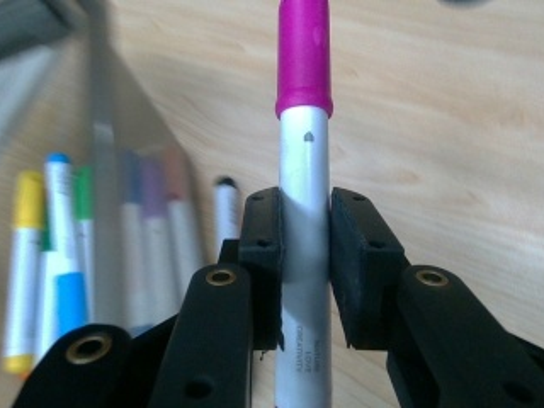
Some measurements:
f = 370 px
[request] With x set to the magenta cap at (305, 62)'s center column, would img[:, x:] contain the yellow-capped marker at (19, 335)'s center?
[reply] No
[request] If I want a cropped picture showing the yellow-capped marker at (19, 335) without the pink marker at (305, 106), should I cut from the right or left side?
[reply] Right
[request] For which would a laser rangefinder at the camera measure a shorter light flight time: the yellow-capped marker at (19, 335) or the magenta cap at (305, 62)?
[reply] The magenta cap
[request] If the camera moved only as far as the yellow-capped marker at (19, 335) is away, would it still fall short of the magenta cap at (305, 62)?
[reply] No
